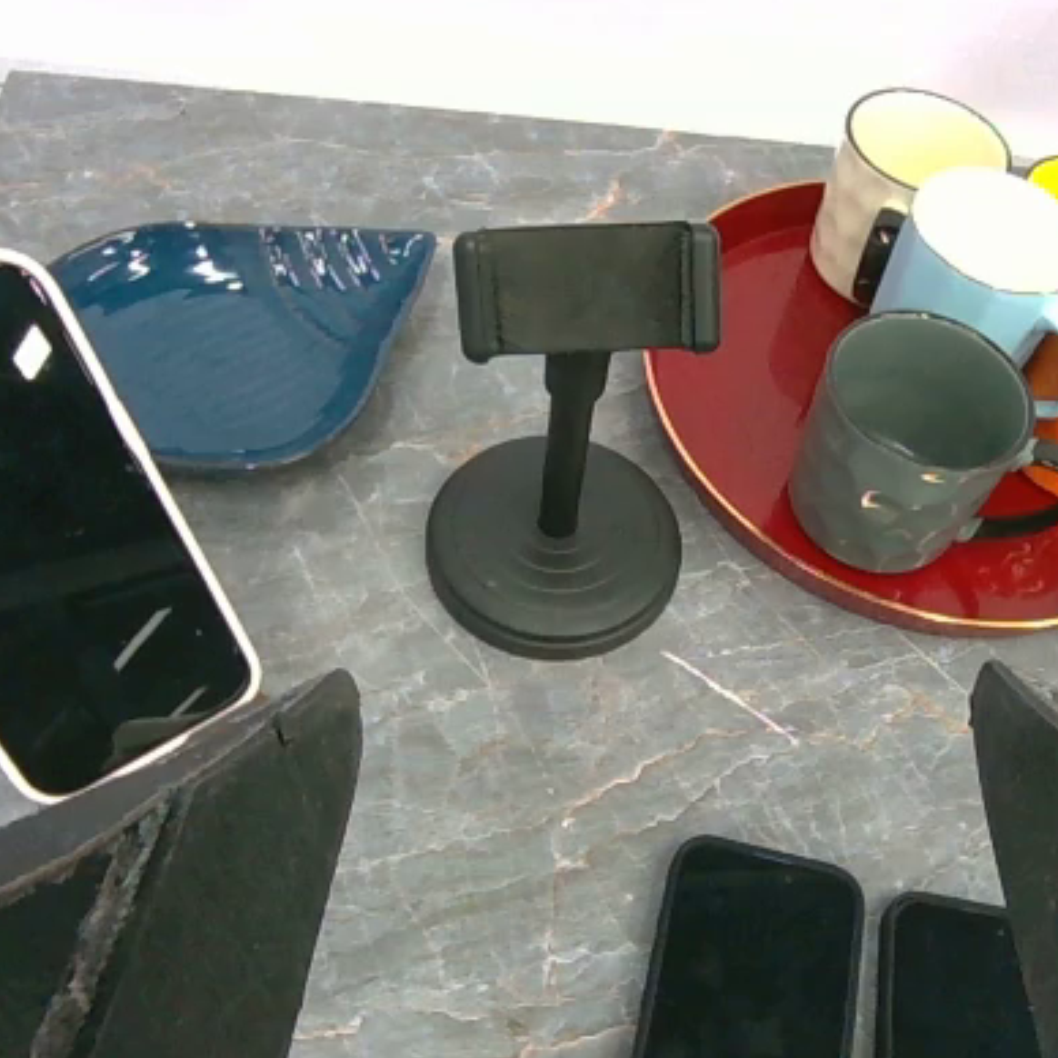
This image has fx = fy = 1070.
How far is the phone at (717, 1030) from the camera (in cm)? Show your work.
Actual span ≈ 7.4 cm
Edge pixels: (639, 1023), (848, 1043)
Span in the image = √((848 - 639)² + (1043 - 1023)²) = 210 px
Distance from the camera = focal length × actual span / span in the image = 1070 × 7.4 / 210 = 37.7 cm
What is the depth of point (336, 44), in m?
0.635
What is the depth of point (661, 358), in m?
0.550
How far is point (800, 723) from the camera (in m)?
0.453
